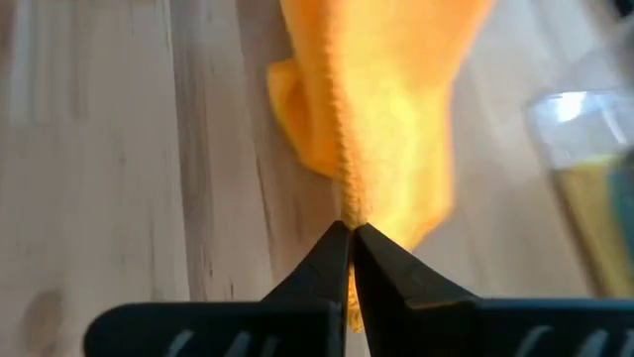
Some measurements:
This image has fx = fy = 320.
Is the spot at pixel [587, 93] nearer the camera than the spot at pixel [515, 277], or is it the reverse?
spot at pixel [515, 277]
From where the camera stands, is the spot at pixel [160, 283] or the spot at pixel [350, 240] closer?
spot at pixel [350, 240]
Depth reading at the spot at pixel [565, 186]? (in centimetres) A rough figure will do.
24
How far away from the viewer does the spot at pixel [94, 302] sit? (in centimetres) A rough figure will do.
15
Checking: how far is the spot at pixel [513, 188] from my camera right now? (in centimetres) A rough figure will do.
23
